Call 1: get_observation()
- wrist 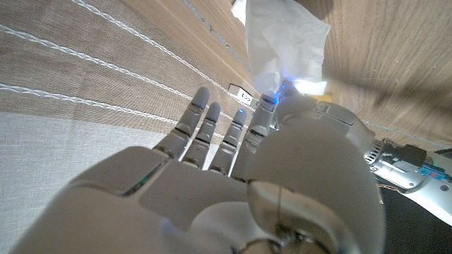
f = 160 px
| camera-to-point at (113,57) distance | 42 cm |
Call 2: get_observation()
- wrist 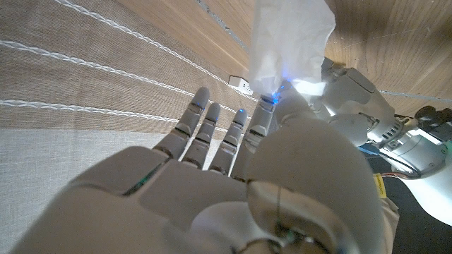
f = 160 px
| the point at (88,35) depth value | 37 cm |
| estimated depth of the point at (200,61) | 60 cm |
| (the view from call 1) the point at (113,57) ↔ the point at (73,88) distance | 12 cm |
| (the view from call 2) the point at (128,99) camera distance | 46 cm |
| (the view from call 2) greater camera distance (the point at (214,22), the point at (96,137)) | The point at (96,137) |
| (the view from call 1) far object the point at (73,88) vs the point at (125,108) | The point at (125,108) |
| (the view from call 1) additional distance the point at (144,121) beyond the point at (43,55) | 19 cm |
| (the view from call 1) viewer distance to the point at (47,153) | 39 cm |
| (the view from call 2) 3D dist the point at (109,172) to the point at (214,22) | 36 cm |
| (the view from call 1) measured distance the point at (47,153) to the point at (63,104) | 12 cm |
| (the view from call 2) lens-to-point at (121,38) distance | 42 cm |
